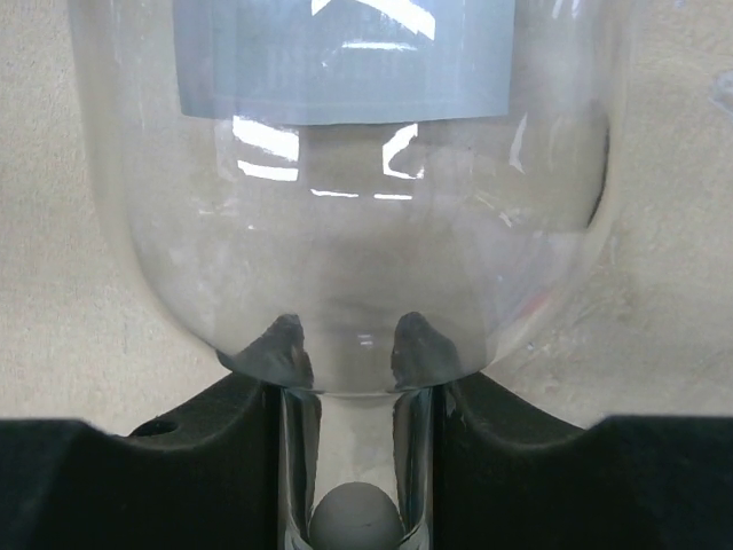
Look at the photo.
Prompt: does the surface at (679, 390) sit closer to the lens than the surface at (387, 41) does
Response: No.

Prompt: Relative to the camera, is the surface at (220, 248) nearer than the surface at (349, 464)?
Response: No.

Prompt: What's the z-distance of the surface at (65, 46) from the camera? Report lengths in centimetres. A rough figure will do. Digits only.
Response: 15

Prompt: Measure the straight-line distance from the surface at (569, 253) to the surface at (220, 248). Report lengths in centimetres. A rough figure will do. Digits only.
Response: 11

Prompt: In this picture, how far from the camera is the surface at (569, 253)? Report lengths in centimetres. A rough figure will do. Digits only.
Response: 16

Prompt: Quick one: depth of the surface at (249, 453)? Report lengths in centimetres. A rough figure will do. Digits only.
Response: 7

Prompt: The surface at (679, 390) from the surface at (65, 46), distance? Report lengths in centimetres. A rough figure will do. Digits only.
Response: 23

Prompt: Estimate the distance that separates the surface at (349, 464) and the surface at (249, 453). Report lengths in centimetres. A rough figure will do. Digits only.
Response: 3

